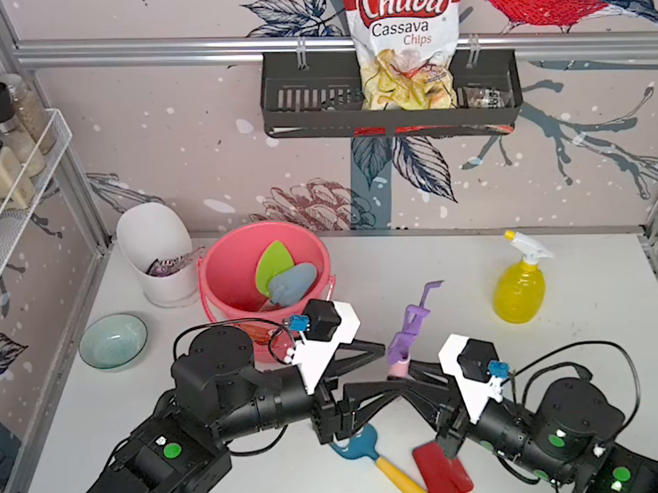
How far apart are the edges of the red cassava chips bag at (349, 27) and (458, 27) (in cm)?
15.8
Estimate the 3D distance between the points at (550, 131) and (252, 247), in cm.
61.8
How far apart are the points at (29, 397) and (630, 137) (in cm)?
121.3
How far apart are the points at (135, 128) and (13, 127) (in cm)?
28.4
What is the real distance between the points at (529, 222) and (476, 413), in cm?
76.5
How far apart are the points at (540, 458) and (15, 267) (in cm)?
89.3
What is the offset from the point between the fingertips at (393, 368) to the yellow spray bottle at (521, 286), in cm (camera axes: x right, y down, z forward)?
25.3, -8.6, 38.4
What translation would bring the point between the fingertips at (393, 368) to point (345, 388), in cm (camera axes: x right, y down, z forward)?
-5.2, 1.0, -6.6
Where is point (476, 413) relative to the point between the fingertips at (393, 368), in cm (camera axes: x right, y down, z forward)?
8.2, 4.0, -3.8
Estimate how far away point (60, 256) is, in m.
1.15
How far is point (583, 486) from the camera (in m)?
0.54
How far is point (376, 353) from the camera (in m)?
0.65
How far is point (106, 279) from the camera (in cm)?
119.8
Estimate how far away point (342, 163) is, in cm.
116.7
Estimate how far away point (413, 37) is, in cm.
85.1
